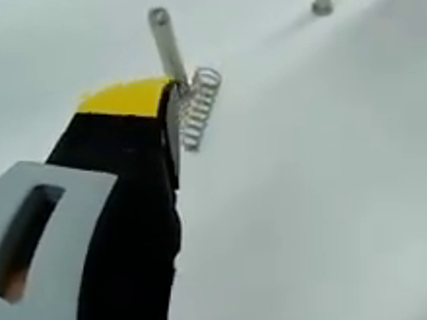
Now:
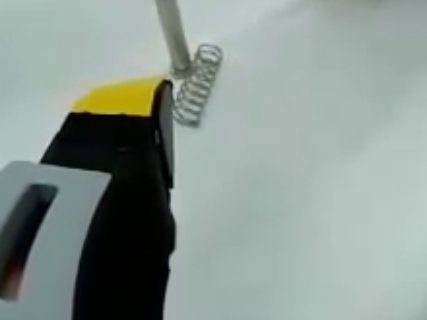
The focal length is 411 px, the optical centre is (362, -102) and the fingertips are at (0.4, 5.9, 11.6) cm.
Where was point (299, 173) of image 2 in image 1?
[300, 193]
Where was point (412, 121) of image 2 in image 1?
[411, 136]
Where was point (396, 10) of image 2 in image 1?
[394, 23]
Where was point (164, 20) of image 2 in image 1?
[160, 44]
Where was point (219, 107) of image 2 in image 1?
[218, 130]
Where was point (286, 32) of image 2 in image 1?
[283, 51]
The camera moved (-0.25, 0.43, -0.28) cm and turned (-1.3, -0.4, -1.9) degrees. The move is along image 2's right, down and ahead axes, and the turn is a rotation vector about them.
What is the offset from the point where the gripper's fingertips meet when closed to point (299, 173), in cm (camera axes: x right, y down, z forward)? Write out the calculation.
Same point in image 1: (300, 193)
Lens distortion: too large to triangulate
Depth ≈ 15.5 cm
Right of the camera ≈ -2.8 cm
Down from the camera ≈ 12.5 cm
Offset = (right, down, depth) - fingertips = (-2.8, 12.5, 15.5) - (0.4, 5.9, 11.6) = (-3.2, 6.6, 3.9) cm
Would closing now pinch that exact spot? no
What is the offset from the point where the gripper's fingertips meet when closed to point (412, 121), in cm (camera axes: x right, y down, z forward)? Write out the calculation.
Same point in image 1: (411, 136)
Lens distortion: too large to triangulate
Depth ≈ 18.8 cm
Right of the camera ≈ 2.6 cm
Down from the camera ≈ 11.4 cm
Offset = (right, down, depth) - fingertips = (2.6, 11.4, 18.8) - (0.4, 5.9, 11.6) = (2.2, 5.5, 7.2) cm
Would closing now pinch that exact spot? no
